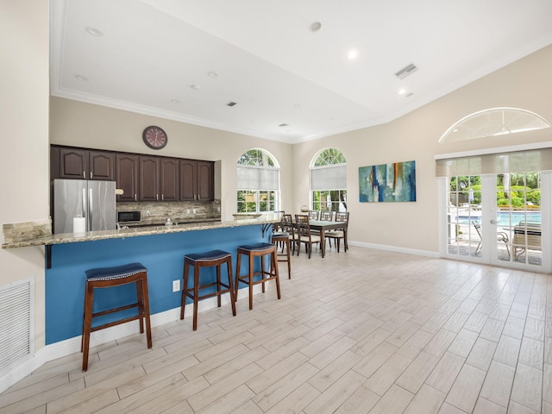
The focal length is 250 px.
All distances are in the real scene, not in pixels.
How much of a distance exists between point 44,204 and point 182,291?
4.68 ft

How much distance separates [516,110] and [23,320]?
699cm

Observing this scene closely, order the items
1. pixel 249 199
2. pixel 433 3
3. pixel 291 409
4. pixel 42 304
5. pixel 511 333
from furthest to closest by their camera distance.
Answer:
1. pixel 249 199
2. pixel 433 3
3. pixel 511 333
4. pixel 42 304
5. pixel 291 409

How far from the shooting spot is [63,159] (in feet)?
13.6

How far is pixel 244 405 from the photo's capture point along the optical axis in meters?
1.59

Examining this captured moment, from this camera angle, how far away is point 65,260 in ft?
6.82

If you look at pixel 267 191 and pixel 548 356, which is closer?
pixel 548 356

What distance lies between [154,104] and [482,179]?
6.55 metres

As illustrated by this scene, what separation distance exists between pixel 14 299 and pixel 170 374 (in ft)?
3.89

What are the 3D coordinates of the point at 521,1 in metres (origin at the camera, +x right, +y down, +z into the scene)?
(3.05, -2.56, 3.17)

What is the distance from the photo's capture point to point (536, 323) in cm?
262

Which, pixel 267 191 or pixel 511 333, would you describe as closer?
pixel 511 333

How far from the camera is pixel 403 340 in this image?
231 centimetres

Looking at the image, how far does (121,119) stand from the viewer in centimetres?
502

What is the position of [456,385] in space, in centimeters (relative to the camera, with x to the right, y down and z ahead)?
(124, 122, 175)

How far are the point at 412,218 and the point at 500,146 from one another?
2.03 meters

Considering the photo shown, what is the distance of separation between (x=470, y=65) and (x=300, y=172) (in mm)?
4731

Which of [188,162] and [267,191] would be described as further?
[267,191]

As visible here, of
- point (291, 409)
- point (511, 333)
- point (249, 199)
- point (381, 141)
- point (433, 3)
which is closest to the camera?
point (291, 409)

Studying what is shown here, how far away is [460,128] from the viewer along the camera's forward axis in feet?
16.6

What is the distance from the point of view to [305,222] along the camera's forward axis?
565 cm

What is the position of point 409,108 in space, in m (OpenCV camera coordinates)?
(2.99, -2.22, 5.73)

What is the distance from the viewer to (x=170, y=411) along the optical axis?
1.53 metres
